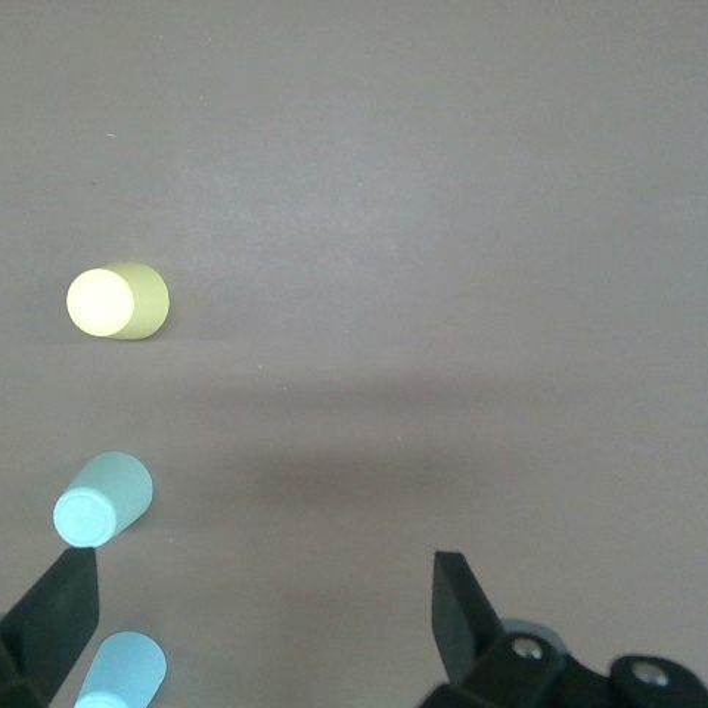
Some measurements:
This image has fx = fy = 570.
Input: Sideways adjustment for the yellow cup at (120, 301)?
[1] left by 14.4 cm [2] right by 14.4 cm
Output: [1]
Input: Would you say the light blue cup at (114, 490) is left or right of the gripper?
[1] right [2] left
Output: [2]
Input: Based on the wrist camera, what up or down move of the end effector aligns it with the yellow cup at (120, 301)?
[1] up by 6.9 cm [2] down by 6.9 cm
Output: [1]
